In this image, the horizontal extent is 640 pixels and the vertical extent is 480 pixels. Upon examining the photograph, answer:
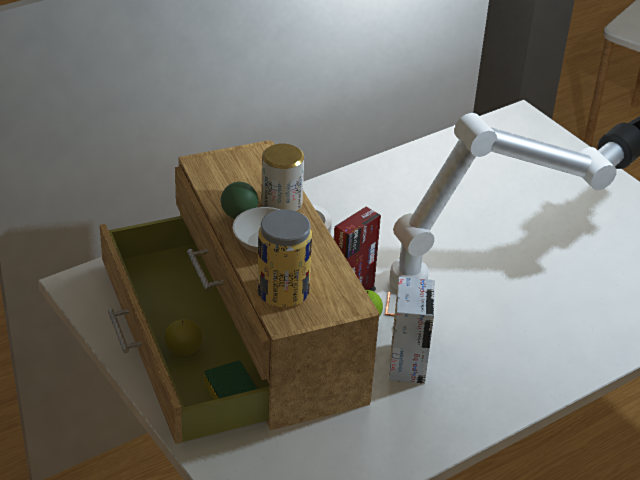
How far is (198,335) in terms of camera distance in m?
2.267

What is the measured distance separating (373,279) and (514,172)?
508 mm

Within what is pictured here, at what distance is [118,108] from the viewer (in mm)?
2560

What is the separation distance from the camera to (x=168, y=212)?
2.799 metres

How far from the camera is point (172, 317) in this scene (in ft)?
7.767

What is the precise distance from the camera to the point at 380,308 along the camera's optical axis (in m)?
2.372

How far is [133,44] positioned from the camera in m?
2.494

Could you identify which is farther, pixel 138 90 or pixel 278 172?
pixel 138 90

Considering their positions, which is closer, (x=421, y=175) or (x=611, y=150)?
(x=611, y=150)

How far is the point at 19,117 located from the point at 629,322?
3.990ft

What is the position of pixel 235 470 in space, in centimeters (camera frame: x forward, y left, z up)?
(210.7, 13.8, -37.7)

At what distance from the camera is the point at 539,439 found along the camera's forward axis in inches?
126.52

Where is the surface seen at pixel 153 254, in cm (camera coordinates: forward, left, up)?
(250.5, 32.4, -2.8)

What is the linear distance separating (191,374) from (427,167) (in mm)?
807

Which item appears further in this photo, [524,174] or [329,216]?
[524,174]

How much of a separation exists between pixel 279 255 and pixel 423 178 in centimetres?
79.8

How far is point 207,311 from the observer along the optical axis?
7.823 ft

